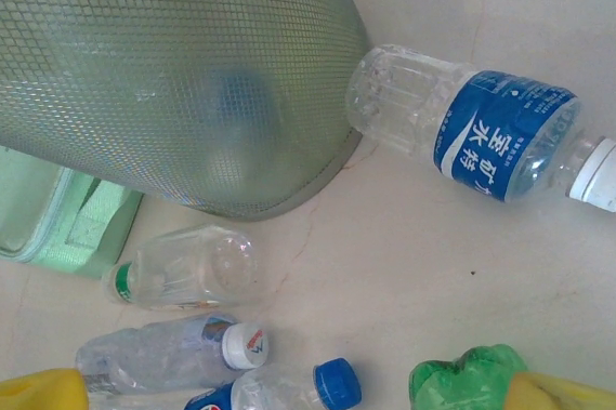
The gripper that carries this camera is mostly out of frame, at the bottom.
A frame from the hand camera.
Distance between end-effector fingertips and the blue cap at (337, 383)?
17.1 cm
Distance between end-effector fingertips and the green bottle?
13.6 cm
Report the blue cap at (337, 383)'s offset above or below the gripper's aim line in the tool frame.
11.9 cm down
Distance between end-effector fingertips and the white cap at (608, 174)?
18.7 cm
